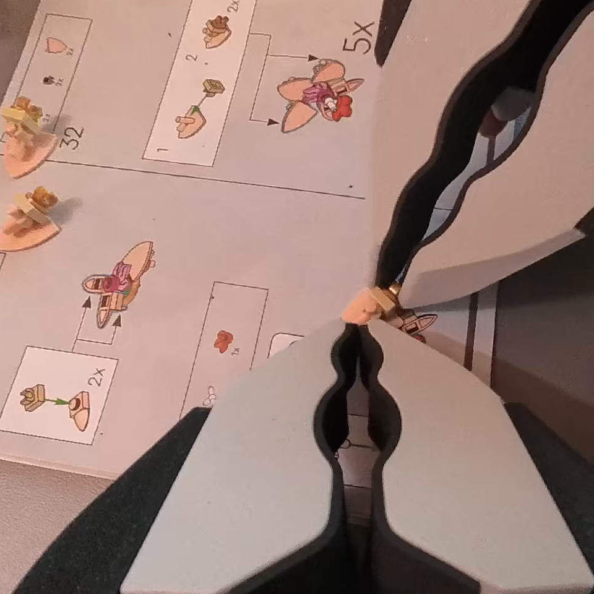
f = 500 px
the open instruction booklet located at (177, 216) range from camera (inches) = 6.9
measured distance the open instruction booklet located at (177, 216) to the spot at (363, 459) (inches) = 3.9
the spot at (265, 45) rearward offset from the spot at (539, 5) (inches) = 3.9
